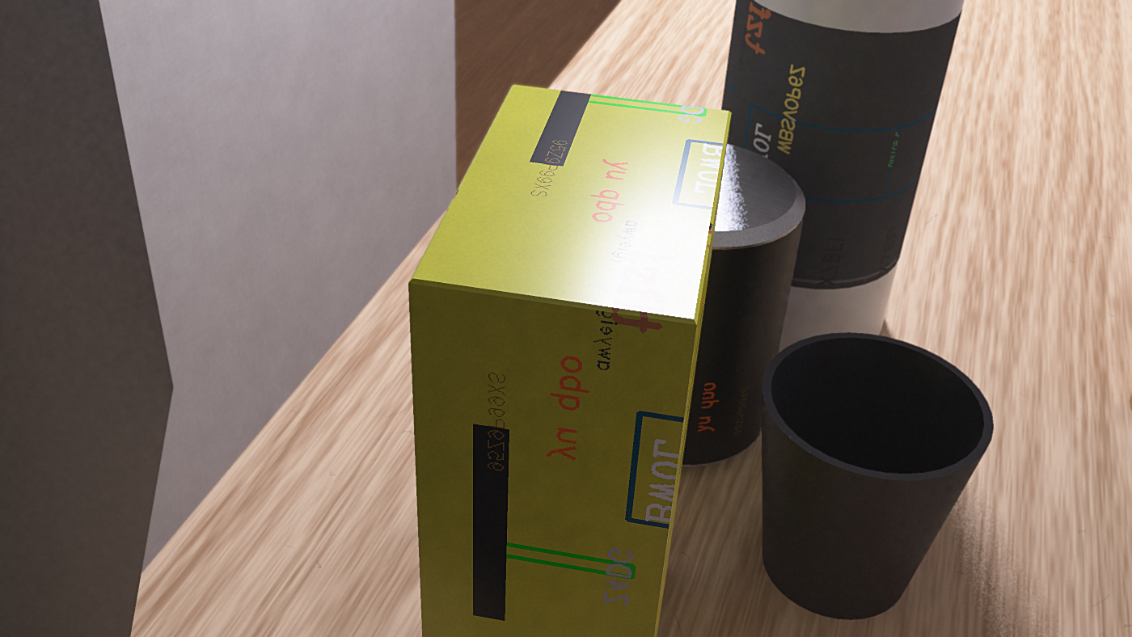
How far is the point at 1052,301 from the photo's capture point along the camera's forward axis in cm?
57.5

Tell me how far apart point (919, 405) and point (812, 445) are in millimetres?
41

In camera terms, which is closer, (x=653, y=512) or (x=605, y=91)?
(x=653, y=512)

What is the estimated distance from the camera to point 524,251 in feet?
0.85

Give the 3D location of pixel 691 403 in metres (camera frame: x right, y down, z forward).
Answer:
(0.047, 0.032, 0.444)

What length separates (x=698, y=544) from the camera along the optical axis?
17.16 inches

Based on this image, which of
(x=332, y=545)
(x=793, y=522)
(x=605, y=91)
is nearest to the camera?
(x=793, y=522)

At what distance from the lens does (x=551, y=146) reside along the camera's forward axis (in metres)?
0.30

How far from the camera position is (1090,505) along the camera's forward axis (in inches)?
18.19

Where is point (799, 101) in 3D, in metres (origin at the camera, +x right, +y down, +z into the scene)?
(0.090, -0.084, 0.458)

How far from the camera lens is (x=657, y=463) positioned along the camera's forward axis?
0.27m

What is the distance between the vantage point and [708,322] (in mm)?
422

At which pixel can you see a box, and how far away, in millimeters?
(561, 364), 254 millimeters

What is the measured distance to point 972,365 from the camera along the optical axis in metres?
0.53

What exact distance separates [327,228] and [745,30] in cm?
70.6

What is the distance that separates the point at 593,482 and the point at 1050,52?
0.68m

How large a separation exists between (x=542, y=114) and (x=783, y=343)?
9.50 inches

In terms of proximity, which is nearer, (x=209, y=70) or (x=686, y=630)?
(x=686, y=630)
